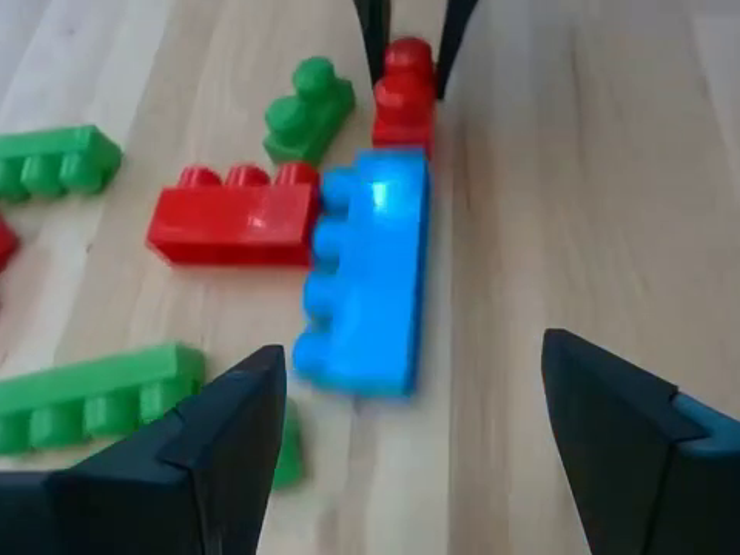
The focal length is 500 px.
Given the surface at [432, 279] and the surface at [592, 393], return the one closer to the camera.
Answer:
surface at [592, 393]
Tell me the distance between the camera and the blue block @ [367, 270]. (in cm) Just the number.
Answer:
24.8
Straight-line distance, the blue block @ [367, 270] to the surface at [306, 335] in cm? Just the number.
Answer:
4.4
Would you say the surface at [518, 179] is behind the surface at [306, 335], depth-wise, from the camera's view?
Answer:
yes
